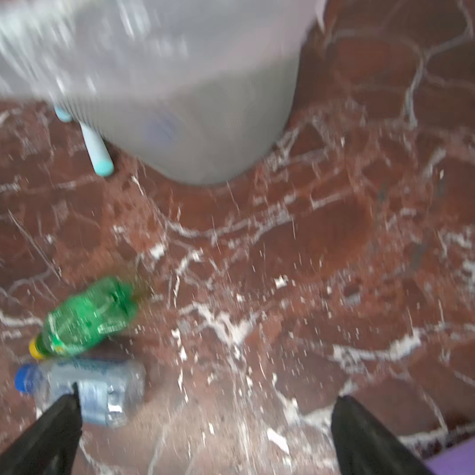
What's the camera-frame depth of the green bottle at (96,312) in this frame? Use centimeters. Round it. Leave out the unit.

33

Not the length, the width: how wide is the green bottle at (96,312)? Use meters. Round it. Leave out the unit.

0.06

